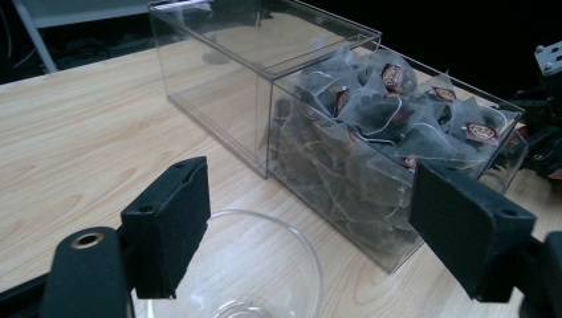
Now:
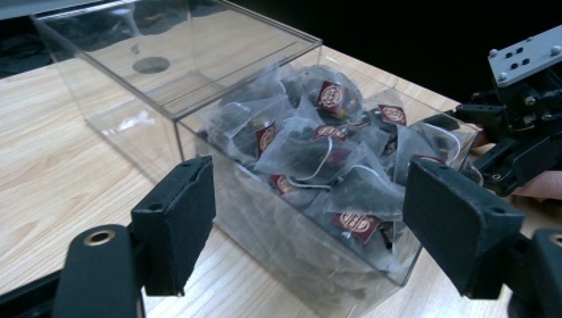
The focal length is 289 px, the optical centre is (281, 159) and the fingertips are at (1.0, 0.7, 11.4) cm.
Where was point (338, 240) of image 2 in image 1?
[407, 171]
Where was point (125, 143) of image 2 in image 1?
[201, 116]
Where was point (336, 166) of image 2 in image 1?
[399, 124]
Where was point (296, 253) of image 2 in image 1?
[361, 196]
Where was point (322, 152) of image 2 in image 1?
[391, 109]
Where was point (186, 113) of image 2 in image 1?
[281, 75]
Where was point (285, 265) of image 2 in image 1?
[347, 212]
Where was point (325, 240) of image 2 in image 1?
[394, 174]
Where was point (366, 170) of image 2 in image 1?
[427, 126]
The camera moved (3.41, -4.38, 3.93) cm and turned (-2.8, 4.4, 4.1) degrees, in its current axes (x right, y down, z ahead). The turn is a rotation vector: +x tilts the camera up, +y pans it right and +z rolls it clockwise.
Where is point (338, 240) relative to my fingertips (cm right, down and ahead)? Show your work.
Same point in image 1: (407, 171)
Lens distortion: small
Without the rotation = (407, 171) rotated by (2.8, -4.4, -4.1) degrees = (381, 149)
Parallax in y = 149 − 240 = -91 px
Pixels from centre = 149 − 159 = -10 px
Depth = (focal length × move down − pixels from centre × move ahead) ÷ parallax = (289 × (-4.38) − (-10) × 3.93) ÷ (-91) = (-1265.82 − (-39.3)) ÷ (-91) = -1226.52 ÷ (-91) = 13.5 cm
Right of the camera = (x − centre x) × depth ÷ focal length = (338 − 281) × 13.5 ÷ 289 = 2.7 cm
Down from the camera = (y − centre y) × depth ÷ focal length = (240 − 159) × 13.5 ÷ 289 = 3.8 cm
Offset = (right, down, depth) − fingertips = (2.7, 3.8, 13.5) − (1.0, 0.7, 11.4) = (1.7, 3.1, 2.1) cm
Would the fingertips close on that exact spot? no
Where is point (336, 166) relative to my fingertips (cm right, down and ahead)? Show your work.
Same point in image 1: (399, 124)
Lens distortion: small
Without the rotation = (399, 124) rotated by (2.8, -4.4, -4.1) degrees = (371, 103)
Parallax in y = 103 − 166 = -63 px
Pixels from centre = 103 − 159 = -56 px
Depth = (focal length × move down − pixels from centre × move ahead) ÷ parallax = (289 × (-4.38) − (-56) × 3.93) ÷ (-63) = (-1265.82 − (-220.08)) ÷ (-63) = -1045.74 ÷ (-63) = 16.6 cm
Right of the camera = (x − centre x) × depth ÷ focal length = (336 − 281) × 16.6 ÷ 289 = 3.2 cm
Down from the camera = (y − centre y) × depth ÷ focal length = (166 − 159) × 16.6 ÷ 289 = 0.4 cm
Offset = (right, down, depth) − fingertips = (3.2, 0.4, 16.6) − (1.0, 0.7, 11.4) = (2.2, -0.3, 5.2) cm
Would the fingertips close on that exact spot? no
